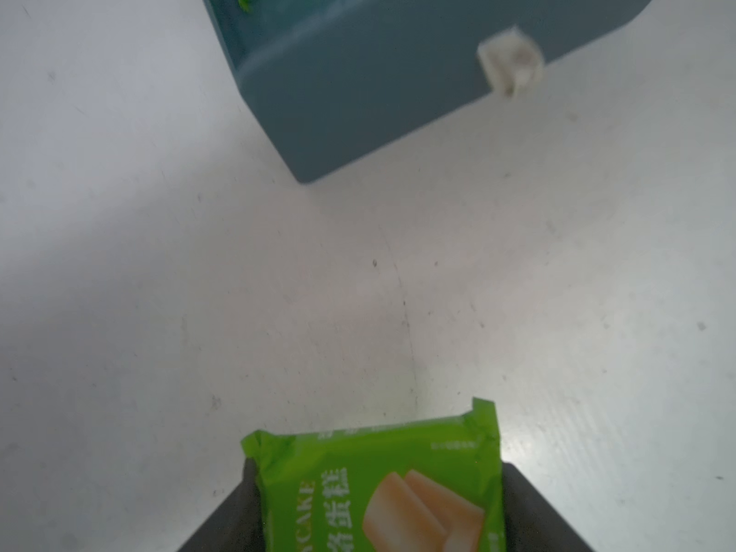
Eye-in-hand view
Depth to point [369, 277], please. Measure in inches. 5.9 inches
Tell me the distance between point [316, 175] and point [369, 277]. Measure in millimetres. 53 millimetres
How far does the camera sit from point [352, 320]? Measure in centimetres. 14.7 centimetres
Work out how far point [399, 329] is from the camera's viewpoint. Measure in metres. 0.146 metres
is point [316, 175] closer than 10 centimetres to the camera no
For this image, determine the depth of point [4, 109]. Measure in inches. 6.6 inches
